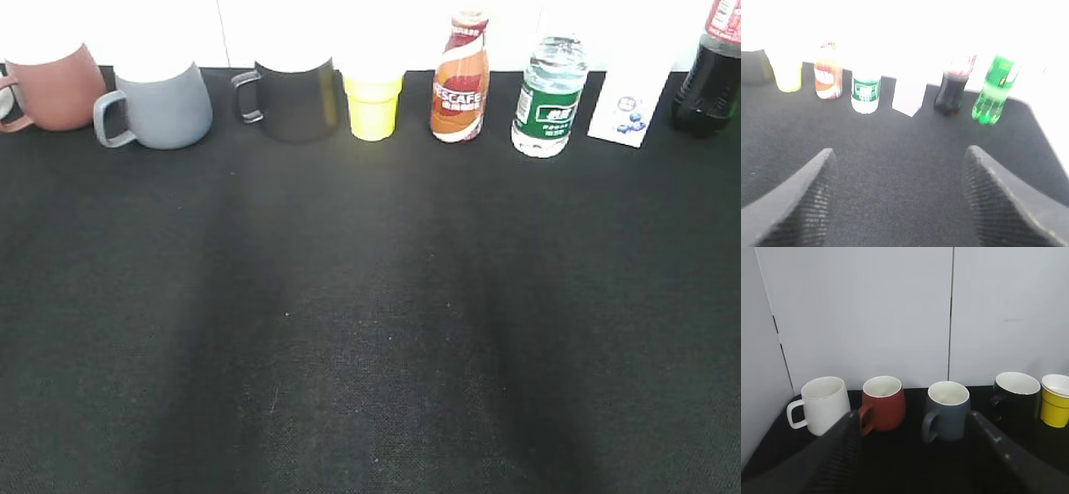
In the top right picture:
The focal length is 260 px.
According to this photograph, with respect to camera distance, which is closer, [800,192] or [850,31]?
[800,192]

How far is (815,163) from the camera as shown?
0.10m

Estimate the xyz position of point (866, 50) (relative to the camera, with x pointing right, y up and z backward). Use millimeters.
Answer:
(-76, 145, -509)

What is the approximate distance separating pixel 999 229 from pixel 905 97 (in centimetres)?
47.9

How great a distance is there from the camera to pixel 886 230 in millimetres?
348

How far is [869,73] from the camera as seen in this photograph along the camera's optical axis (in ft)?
1.67

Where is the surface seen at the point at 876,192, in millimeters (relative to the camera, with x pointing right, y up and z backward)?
(-43, -103, -391)

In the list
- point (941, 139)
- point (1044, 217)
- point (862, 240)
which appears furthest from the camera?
point (941, 139)

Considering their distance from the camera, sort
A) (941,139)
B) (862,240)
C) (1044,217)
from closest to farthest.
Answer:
1. (1044,217)
2. (862,240)
3. (941,139)

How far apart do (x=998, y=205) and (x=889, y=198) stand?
0.31 metres

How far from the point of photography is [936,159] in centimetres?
46.6

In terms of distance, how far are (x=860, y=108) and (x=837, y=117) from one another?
0.05 m

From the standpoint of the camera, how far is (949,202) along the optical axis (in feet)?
1.31

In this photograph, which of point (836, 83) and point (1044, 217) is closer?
point (1044, 217)

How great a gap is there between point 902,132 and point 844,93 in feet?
0.59

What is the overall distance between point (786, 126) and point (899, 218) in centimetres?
26.7

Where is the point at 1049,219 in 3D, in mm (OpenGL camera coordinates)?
(39, -26, -71)

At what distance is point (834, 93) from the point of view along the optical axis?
564 mm

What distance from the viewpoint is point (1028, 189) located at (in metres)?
0.09

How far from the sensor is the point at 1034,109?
0.67 m

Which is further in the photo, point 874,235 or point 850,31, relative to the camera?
point 850,31

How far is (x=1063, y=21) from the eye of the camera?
600mm

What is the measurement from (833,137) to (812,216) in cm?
39.1
